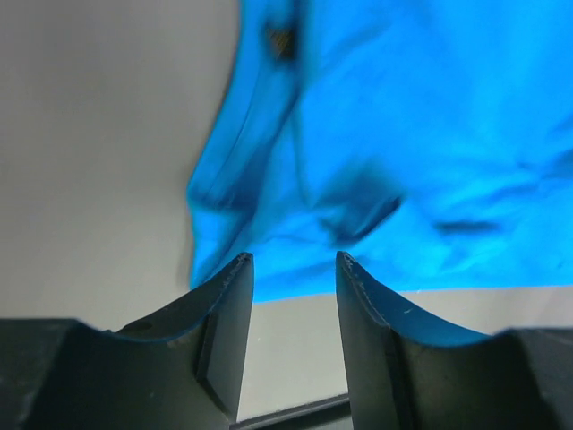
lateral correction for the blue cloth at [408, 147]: Right.
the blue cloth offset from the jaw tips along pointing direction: 76 mm.
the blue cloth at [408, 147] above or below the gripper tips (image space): Above.
